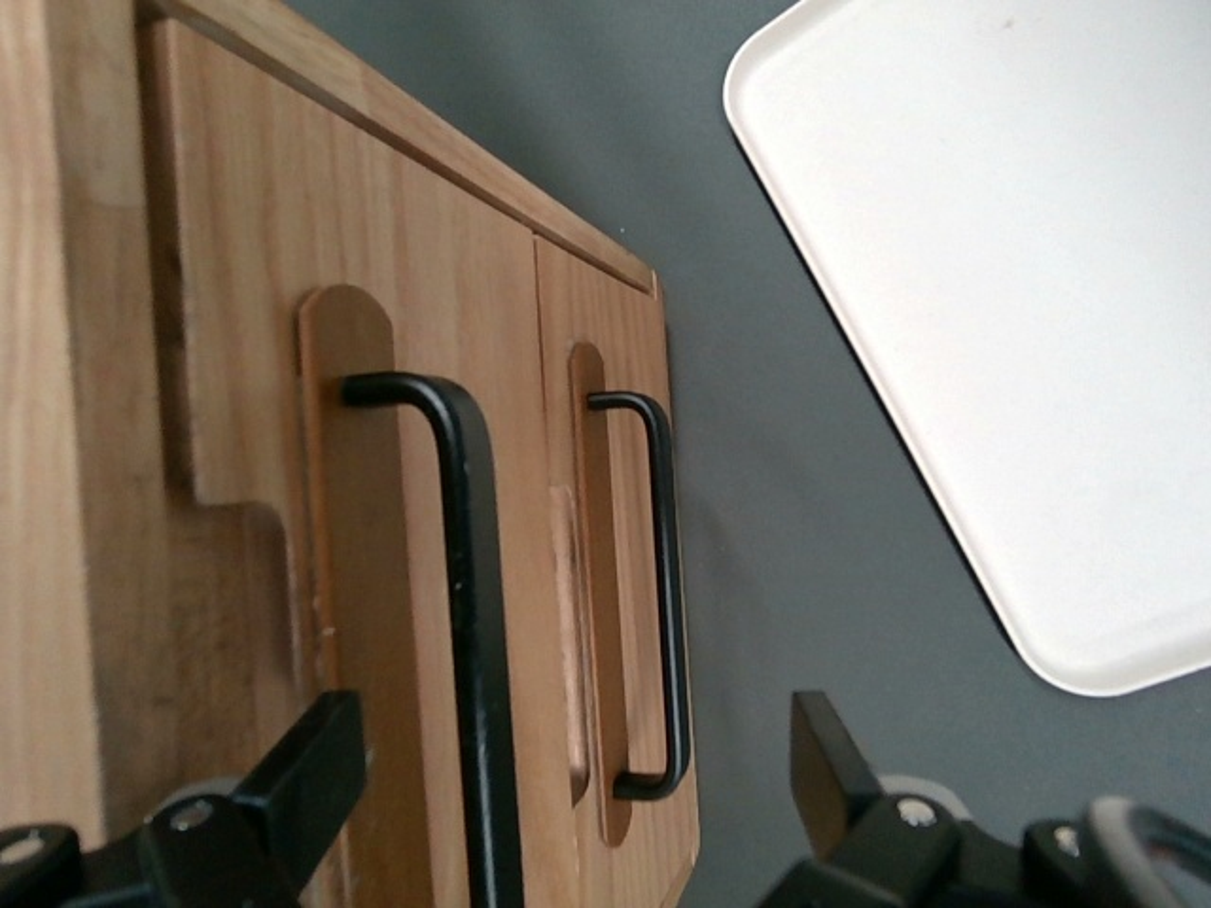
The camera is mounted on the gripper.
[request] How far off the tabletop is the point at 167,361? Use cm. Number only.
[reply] 31.5
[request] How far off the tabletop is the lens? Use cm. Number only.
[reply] 41.0
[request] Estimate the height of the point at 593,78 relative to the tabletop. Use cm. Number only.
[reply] 0.0
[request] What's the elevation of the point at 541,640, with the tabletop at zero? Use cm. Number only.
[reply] 17.9
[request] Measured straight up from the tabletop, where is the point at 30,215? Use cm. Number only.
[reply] 33.2
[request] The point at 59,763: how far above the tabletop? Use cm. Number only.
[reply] 33.4
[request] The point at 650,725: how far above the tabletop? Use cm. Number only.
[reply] 9.5
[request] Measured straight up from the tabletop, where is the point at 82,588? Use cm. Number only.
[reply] 33.3
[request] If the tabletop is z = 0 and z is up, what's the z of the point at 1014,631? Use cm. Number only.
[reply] 0.0
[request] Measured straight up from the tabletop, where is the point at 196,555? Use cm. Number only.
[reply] 31.3
